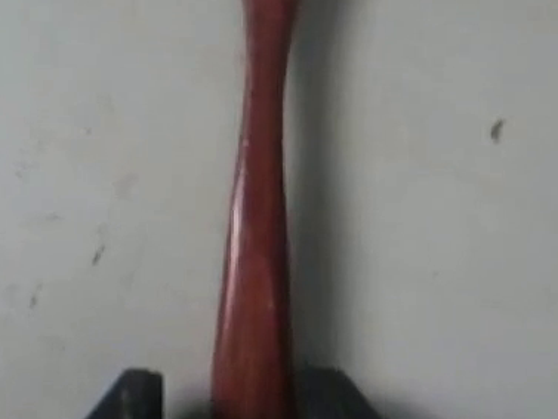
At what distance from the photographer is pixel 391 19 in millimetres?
146

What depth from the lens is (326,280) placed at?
0.438ft

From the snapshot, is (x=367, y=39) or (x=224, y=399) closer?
(x=224, y=399)

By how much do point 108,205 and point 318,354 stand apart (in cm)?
4.8

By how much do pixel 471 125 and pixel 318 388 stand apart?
0.203 ft

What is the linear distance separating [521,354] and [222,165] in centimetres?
6.4

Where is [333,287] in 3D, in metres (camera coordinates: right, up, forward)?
(0.010, -0.014, 0.133)

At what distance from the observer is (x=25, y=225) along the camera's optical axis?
0.441ft

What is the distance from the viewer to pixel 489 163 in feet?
0.46

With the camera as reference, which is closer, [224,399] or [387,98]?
[224,399]

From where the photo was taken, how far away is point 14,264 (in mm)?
133

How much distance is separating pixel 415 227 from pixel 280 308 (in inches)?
1.26

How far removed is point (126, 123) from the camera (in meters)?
0.14

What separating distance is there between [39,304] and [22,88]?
0.04m

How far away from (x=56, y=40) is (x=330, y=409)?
90mm

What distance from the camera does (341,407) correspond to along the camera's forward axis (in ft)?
0.33

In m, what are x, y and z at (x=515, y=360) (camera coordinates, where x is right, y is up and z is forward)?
(0.042, -0.027, 0.131)

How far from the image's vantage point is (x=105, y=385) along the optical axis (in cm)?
12.8

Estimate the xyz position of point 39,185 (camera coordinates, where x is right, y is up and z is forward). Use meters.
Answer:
(-0.045, 0.004, 0.136)

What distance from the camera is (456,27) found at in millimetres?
146

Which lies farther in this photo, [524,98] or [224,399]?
[524,98]
